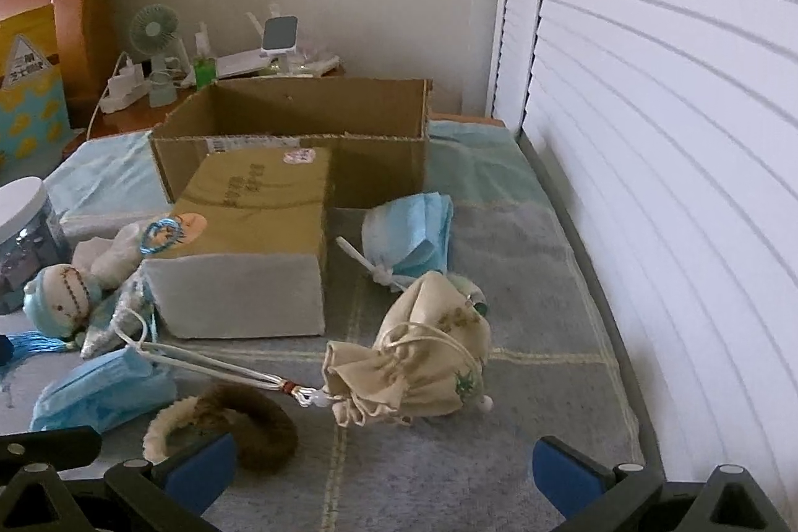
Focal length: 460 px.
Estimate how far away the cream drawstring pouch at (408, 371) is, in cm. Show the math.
Physical size ≈ 5.1 cm
Endpoints: (396, 299), (417, 418)
Size in the image = √((417 − 396)² + (418 − 299)²) = 121 px
Distance = focal length × physical size / size in the image = 460 × 5.1 / 121 = 19.4 cm
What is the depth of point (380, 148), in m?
0.307
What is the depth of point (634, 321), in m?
0.255
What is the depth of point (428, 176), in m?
0.384
